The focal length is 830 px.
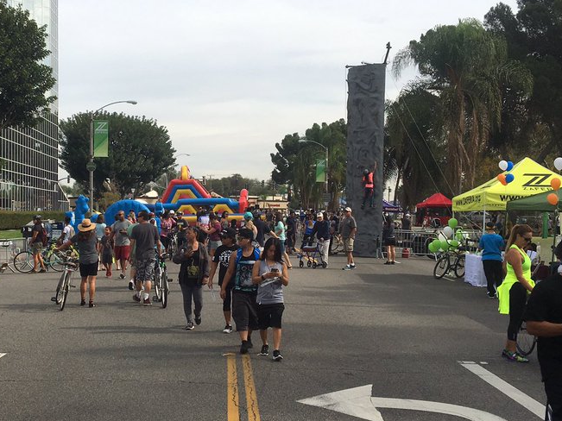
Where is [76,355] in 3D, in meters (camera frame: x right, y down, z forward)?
(-2.56, 1.82, 10.21)

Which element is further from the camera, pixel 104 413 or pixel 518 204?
pixel 518 204

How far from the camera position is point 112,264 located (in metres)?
25.8

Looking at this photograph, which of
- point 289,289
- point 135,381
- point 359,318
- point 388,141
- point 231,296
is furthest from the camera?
point 388,141

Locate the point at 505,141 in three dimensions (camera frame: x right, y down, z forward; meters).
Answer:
(13.26, -4.12, 51.43)

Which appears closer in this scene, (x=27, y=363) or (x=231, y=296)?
(x=27, y=363)

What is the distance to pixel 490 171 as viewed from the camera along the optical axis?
51.3 m

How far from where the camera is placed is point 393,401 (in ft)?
26.6

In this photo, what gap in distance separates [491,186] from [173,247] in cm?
1089

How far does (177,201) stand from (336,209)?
29.9 m

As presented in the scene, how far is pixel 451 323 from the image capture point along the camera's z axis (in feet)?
46.8

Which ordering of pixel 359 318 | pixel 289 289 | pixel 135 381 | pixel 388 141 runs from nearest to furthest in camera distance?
pixel 135 381 < pixel 359 318 < pixel 289 289 < pixel 388 141

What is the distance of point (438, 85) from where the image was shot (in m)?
46.0

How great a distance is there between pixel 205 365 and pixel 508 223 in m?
21.0

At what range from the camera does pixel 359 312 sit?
15321mm

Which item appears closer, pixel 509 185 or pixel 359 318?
pixel 359 318

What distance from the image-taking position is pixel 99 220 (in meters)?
22.4

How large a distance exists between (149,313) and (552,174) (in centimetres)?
1361

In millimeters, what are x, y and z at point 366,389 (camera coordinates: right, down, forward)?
(862, 1829, 8609)

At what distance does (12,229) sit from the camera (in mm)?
52620

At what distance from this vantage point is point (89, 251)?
15150mm

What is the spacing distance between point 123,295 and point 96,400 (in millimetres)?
9991

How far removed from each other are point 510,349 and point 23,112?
3258 cm
